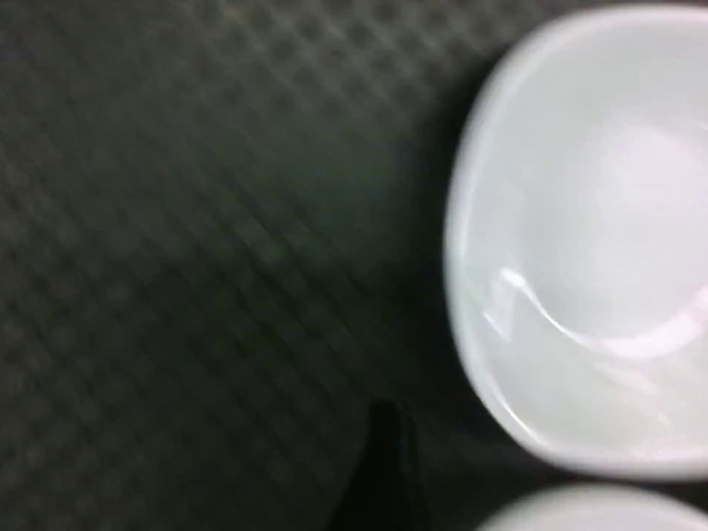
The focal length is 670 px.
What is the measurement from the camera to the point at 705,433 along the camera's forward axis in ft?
0.74

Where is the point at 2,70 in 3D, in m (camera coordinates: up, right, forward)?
(0.054, -0.098, 0.185)

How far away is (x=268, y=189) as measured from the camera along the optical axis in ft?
0.66

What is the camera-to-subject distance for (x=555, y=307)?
217 mm

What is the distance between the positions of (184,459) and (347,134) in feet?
0.37

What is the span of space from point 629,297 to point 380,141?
0.10m

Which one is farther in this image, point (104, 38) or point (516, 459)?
point (516, 459)

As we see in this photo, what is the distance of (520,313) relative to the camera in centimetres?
21.1

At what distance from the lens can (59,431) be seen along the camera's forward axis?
0.660 ft

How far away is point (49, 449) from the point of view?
20.1cm

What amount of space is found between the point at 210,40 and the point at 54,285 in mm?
85

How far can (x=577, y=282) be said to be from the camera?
21.7 centimetres

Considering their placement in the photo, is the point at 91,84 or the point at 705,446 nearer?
the point at 91,84

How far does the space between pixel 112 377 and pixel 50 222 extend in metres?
0.05

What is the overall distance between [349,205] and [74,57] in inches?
3.48

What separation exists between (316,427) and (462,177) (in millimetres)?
91

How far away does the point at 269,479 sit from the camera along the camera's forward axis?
0.21m

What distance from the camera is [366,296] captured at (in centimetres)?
20.9

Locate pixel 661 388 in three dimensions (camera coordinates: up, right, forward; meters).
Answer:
(-0.040, 0.101, 0.223)

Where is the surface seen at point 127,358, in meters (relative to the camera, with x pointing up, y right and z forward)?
(-0.028, -0.068, 0.201)
